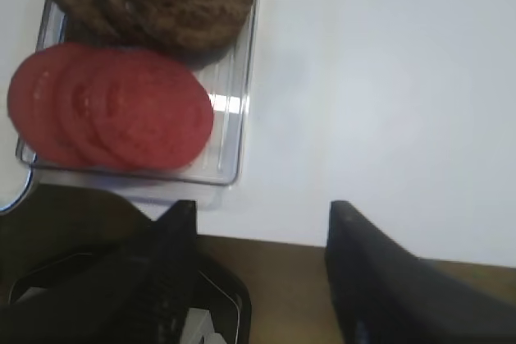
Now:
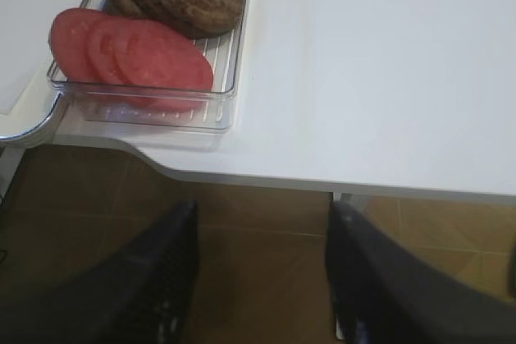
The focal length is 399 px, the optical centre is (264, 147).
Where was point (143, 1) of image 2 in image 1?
[120, 22]
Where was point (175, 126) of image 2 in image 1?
[172, 178]
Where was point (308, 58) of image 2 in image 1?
[326, 79]
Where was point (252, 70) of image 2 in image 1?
[258, 96]
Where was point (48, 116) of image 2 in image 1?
[28, 189]
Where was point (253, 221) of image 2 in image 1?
hidden
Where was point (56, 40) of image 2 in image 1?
[17, 113]
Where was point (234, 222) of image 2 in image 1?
hidden
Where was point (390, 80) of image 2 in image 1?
[420, 115]
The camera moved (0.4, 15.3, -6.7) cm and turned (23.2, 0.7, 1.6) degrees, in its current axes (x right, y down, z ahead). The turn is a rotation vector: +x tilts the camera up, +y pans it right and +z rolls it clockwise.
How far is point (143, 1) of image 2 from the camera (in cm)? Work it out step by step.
Match in image 1: (120, 22)
Lens distortion: small
With the camera's turn undone = (120, 22) rotated by (-23.2, -0.7, -1.6) degrees = (119, 191)
Disparity in y = 191 − 1 = 190 px
Pixels from centre = 191 − 147 = 44 px
Depth = (focal length × move down − pixels from centre × move ahead) / disparity = (399 × 15.3 − 44 × (-6.7)) / 190 = (6104.7 − (-294.8)) / 190 = 6399.5 / 190 = 33.7 cm
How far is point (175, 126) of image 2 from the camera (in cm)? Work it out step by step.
Match in image 1: (172, 178)
Lens distortion: small
With the camera's turn undone = (172, 178) rotated by (-23.2, -0.7, -1.6) degrees = (158, 360)
Disparity in y = 360 − 126 = 234 px
Pixels from centre = 360 − 147 = 213 px
Depth = (focal length × move down − pixels from centre × move ahead) / disparity = (399 × 15.3 − 213 × (-6.7)) / 234 = (6104.7 − (-1427.1)) / 234 = 7531.8 / 234 = 32.2 cm
